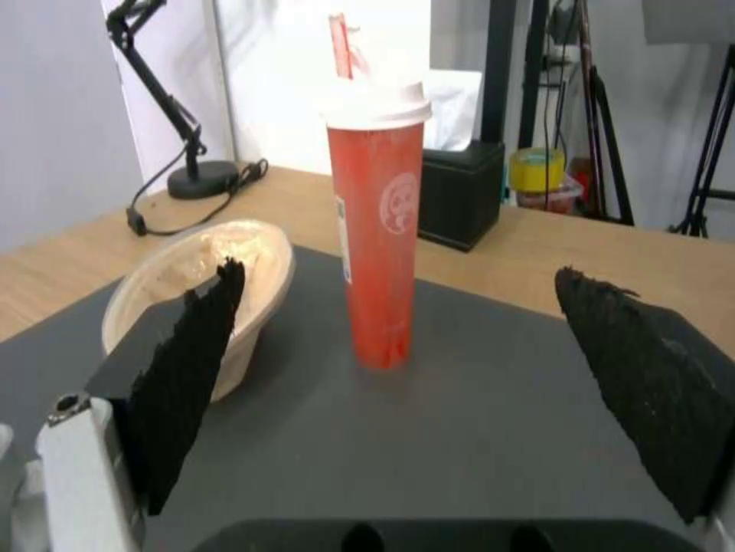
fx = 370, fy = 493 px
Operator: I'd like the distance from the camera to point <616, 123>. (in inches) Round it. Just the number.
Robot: 96
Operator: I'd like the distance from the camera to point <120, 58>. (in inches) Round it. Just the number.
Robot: 41
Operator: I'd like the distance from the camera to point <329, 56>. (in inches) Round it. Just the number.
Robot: 30
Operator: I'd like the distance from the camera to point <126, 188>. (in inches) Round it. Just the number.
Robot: 44
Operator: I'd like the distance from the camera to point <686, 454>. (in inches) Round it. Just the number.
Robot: 3
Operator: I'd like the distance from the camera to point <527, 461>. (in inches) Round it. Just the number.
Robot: 11
